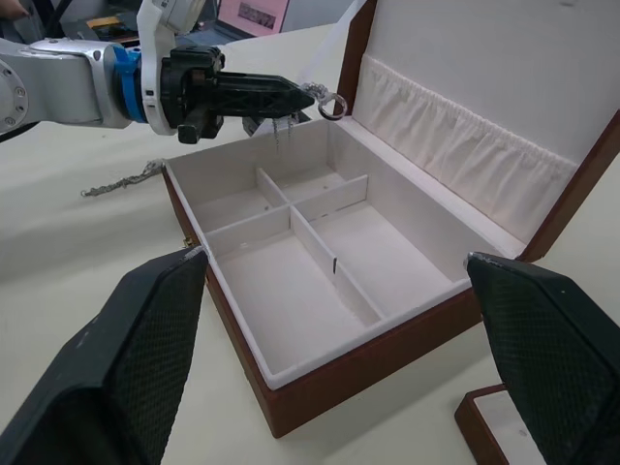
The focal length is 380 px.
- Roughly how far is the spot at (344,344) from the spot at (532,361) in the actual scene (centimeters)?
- 12.4 centimeters.
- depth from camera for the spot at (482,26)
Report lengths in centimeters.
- 24.9 centimeters.
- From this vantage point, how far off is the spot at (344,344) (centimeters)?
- 19.3 centimeters.
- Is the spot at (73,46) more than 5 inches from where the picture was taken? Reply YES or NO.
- YES.
